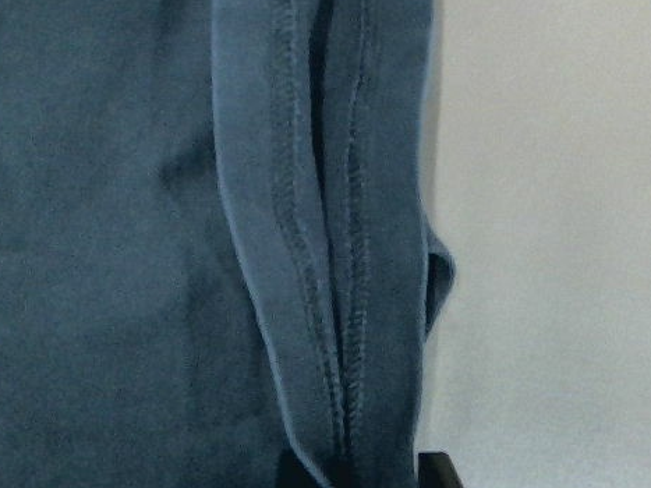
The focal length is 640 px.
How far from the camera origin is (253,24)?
0.566ft

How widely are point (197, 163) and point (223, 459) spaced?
0.078 metres

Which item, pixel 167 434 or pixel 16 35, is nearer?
pixel 167 434

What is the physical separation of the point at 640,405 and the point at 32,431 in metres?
0.170

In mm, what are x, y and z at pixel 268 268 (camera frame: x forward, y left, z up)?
(157, 14, -6)

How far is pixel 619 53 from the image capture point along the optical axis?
25.4 centimetres

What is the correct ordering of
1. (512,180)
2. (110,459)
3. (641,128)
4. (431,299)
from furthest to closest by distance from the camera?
(641,128)
(512,180)
(431,299)
(110,459)

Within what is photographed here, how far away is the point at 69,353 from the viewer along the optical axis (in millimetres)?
155

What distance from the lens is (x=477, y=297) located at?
0.196m

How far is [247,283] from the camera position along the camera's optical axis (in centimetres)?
15.9

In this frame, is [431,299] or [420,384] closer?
[420,384]

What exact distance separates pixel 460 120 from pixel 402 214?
2.84 inches

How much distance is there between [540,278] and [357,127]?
81 mm

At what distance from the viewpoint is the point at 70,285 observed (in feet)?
0.524

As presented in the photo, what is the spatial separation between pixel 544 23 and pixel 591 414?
0.148 metres

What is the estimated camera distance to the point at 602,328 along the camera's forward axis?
0.202 metres

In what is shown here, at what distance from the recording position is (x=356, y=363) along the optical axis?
15.1 cm

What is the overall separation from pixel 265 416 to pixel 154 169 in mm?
72

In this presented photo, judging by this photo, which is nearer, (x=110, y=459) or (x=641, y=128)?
(x=110, y=459)

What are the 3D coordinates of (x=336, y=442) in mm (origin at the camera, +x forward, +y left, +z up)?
(145, -3, -45)

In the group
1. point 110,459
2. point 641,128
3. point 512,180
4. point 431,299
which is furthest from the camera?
point 641,128

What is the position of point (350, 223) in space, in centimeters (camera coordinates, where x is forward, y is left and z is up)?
(16.1, -0.6, 0.5)

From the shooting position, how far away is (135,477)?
0.492ft
